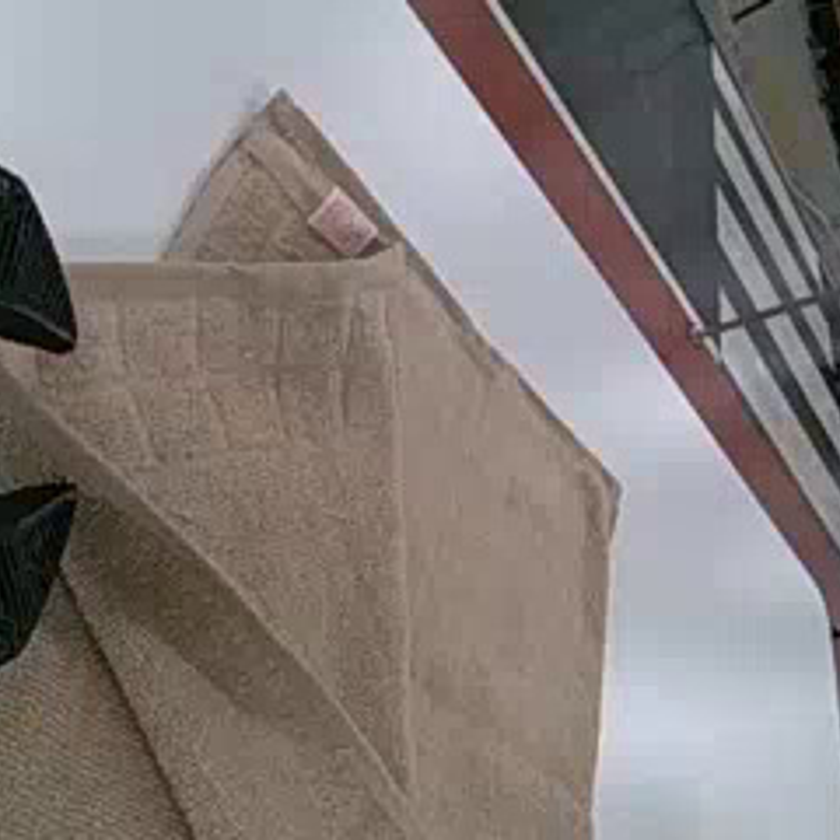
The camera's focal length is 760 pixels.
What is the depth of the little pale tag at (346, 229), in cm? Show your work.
Real size: about 3.1 cm
Edge pixels: (321, 204), (368, 251)
Apparent size = sqrt((368 - 321)^2 + (251 - 204)^2) = 66 px
Distance from the camera = focal length * real size / apparent size = 760 * 3.1 / 66 = 35.7 cm
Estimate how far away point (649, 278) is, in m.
3.339
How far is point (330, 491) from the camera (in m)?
0.301
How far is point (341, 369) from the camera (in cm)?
32.3
